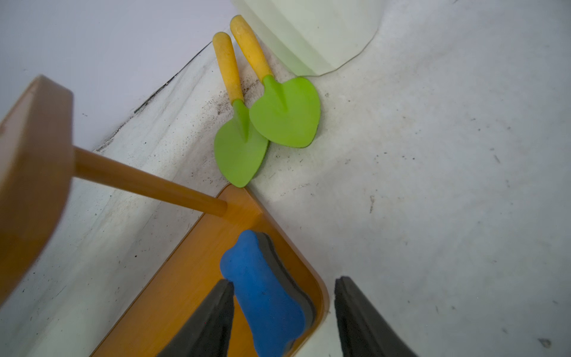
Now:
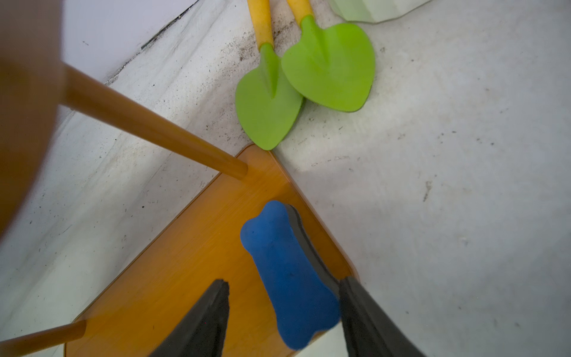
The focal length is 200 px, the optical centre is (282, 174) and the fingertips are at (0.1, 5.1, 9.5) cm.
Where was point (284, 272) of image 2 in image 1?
[257, 292]
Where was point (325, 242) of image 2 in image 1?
[295, 261]
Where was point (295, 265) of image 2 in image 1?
[266, 284]
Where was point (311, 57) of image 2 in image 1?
[272, 106]
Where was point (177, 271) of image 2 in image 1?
[167, 313]
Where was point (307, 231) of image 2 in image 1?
[278, 254]
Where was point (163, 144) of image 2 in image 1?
[152, 195]
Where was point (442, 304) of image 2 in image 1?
[395, 301]
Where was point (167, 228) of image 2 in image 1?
[158, 273]
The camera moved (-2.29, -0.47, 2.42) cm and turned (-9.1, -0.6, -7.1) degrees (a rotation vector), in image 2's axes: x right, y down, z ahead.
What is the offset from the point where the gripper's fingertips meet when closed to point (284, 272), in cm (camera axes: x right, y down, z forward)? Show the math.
In image 1: (257, 292)
Lens distortion: small
With the camera's turn undone = (257, 292) rotated by (9.1, 0.6, 7.1) degrees = (249, 249)
Disparity in x = 249 − 284 = -35 px
Pixels from centre = 249 − 282 = -33 px
Depth = (focal length × move right − pixels from centre × move ahead) / disparity = (200 × (-2.29) − (-33) × 2.42) / (-35) = (-458 − (-79.86)) / (-35) = -378.14 / (-35) = 10.8 cm
Right of the camera ≈ 0.1 cm
Down from the camera ≈ 4.9 cm
From the fingertips = (right, down, depth) − fingertips = (0.1, 4.9, 10.8) − (0.1, 5.1, 9.5) = (0.0, -0.2, 1.3) cm
Is that point where the fingertips would close? maybe
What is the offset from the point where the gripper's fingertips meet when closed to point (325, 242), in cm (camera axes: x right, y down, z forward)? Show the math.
In image 1: (295, 261)
Lens distortion: small
With the camera's turn undone = (295, 261) rotated by (9.1, 0.6, 7.1) degrees = (288, 226)
Disparity in x = 288 − 325 = -37 px
Pixels from centre = 288 − 282 = 6 px
Depth = (focal length × move right − pixels from centre × move ahead) / disparity = (200 × (-2.29) − 6 × 2.42) / (-37) = (-458 − 14.52) / (-37) = -472.52 / (-37) = 12.8 cm
Right of the camera ≈ 2.8 cm
Down from the camera ≈ 4.0 cm
From the fingertips = (right, down, depth) − fingertips = (2.8, 4.0, 12.8) − (0.1, 5.1, 9.5) = (2.7, -1.1, 3.3) cm
Is that point where the fingertips would close? no
